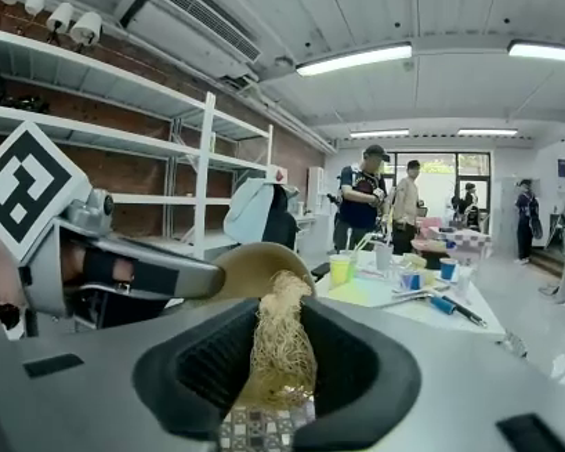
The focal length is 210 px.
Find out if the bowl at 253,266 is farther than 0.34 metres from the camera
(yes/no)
no
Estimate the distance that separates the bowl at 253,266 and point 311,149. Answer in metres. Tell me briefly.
Measured point to point, the bowl at 253,266 and point 311,149 are 5.17 metres apart.
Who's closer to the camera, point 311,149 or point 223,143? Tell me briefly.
Point 311,149 and point 223,143 differ in depth, and the closer of them is point 223,143.
